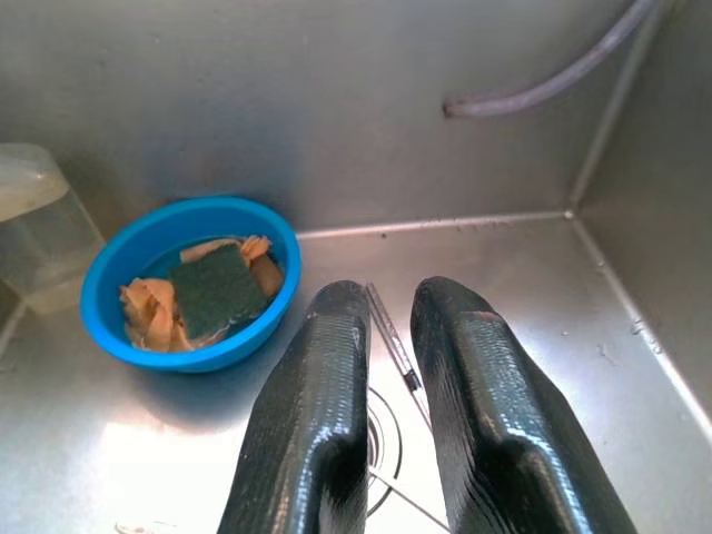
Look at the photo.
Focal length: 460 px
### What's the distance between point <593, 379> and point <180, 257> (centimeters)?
roughly 35.5 cm

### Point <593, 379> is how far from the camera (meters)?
roughly 0.337 m

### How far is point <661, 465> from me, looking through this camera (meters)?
roughly 0.296 m

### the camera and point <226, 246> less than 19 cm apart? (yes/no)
no

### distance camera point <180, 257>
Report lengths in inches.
roughly 15.5 in

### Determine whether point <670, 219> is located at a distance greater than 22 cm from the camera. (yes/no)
yes

